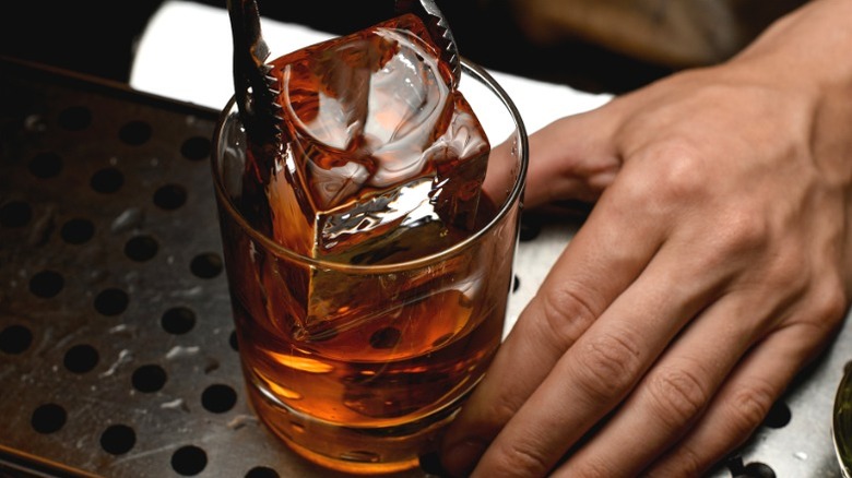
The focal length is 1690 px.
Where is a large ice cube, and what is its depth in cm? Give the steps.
Position in the image: (369, 175)
Edges: (341, 332), (398, 18)
Apparent size = sqrt((398 - 341)**2 + (332 - 18)**2) = 319 px
Real size ~ 8.3 cm
Depth = focal length * real size / apparent size = 1690 * 8.3 / 319 = 44.0 cm
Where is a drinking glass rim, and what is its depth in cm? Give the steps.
Position in the image: (402, 264)
Edges: (236, 220), (527, 164)
Apparent size = sqrt((527 - 236)**2 + (220 - 164)**2) = 296 px
Real size ~ 7.6 cm
Depth = focal length * real size / apparent size = 1690 * 7.6 / 296 = 43.4 cm
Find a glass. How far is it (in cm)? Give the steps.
Position in the image: (386, 323)
Edges: (277, 434), (520, 120)
Apparent size = sqrt((520 - 277)**2 + (434 - 120)**2) = 397 px
Real size ~ 10.8 cm
Depth = focal length * real size / apparent size = 1690 * 10.8 / 397 = 46.0 cm
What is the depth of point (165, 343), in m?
0.515
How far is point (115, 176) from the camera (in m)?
0.553
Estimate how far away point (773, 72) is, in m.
0.554
